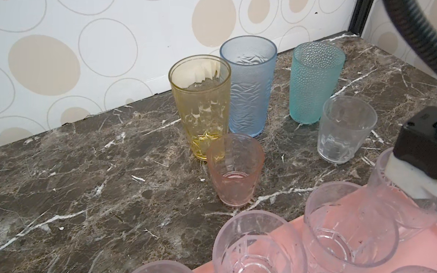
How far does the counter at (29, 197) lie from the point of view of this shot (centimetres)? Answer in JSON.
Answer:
{"estimate_cm": 38.7}
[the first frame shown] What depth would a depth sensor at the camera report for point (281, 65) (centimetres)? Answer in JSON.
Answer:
{"estimate_cm": 59.0}
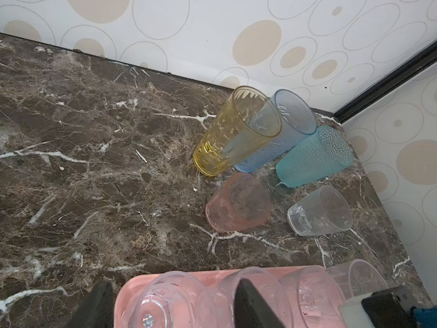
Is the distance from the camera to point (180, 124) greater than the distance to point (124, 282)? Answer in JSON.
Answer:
{"estimate": true}
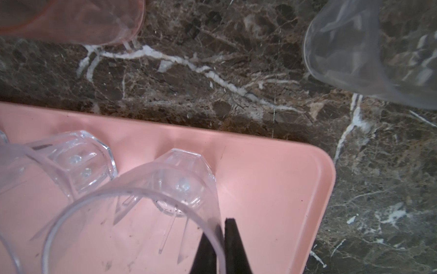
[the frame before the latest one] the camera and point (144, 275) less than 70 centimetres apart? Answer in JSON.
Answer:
{"estimate": true}
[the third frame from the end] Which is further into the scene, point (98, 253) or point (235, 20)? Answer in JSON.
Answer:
{"estimate": "point (235, 20)"}
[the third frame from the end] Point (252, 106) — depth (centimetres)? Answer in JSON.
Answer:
{"estimate_cm": 38.7}
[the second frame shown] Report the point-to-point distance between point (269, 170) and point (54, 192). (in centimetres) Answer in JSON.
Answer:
{"estimate_cm": 40.4}
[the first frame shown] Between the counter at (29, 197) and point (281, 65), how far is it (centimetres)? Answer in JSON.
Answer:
{"estimate_cm": 54.5}
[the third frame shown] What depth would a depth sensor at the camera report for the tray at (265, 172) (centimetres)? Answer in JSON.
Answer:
{"estimate_cm": 16.2}
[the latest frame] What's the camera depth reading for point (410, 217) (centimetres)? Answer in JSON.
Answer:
{"estimate_cm": 18.0}
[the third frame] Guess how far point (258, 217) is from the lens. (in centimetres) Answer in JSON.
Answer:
{"estimate_cm": 17.8}
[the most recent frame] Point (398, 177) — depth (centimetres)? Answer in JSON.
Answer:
{"estimate_cm": 16.6}
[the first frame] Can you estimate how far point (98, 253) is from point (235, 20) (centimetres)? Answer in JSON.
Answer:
{"estimate_cm": 50.1}
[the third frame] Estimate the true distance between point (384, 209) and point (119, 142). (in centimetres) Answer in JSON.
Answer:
{"estimate_cm": 28.3}
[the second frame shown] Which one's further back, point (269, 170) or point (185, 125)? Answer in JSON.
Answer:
{"estimate": "point (269, 170)"}
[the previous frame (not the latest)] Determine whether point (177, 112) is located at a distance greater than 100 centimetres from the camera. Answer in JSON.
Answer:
{"estimate": false}
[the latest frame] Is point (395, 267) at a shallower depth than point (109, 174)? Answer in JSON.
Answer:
{"estimate": false}
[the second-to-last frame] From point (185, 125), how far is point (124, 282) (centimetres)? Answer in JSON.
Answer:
{"estimate_cm": 27.4}
